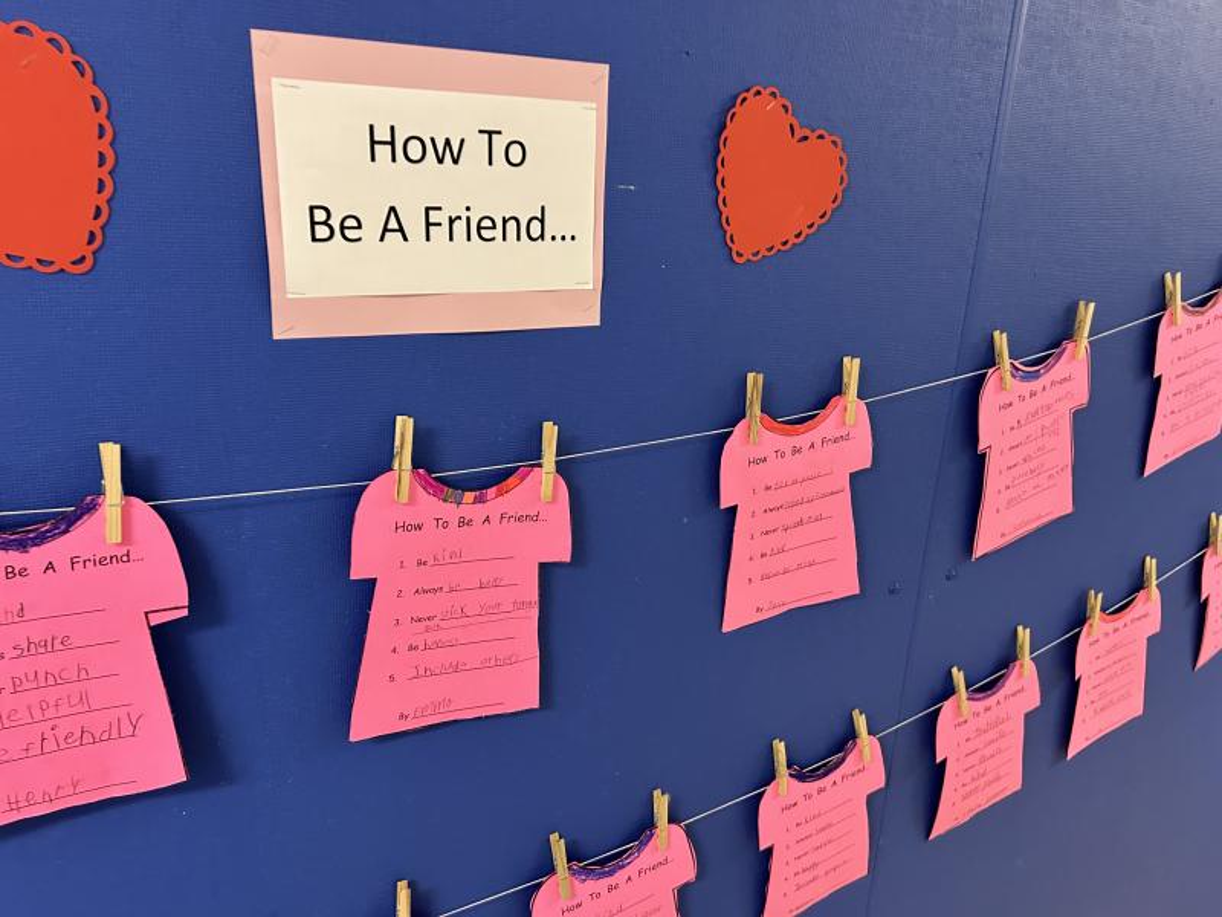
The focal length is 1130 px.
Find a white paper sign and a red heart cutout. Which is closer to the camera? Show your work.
White paper sign: at (431, 191), depth: about 88.1 cm
Red heart cutout: at (775, 176), depth: about 102.5 cm
Depths: 88.1 < 102.5
Closer to the camera: white paper sign
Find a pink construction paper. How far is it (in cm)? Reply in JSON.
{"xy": [434, 78], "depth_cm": 86.1}
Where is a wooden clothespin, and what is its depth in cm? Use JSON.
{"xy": [112, 491], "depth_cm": 83.6}
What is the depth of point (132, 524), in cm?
85.5
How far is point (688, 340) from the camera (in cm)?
103.7
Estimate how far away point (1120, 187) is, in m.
1.291
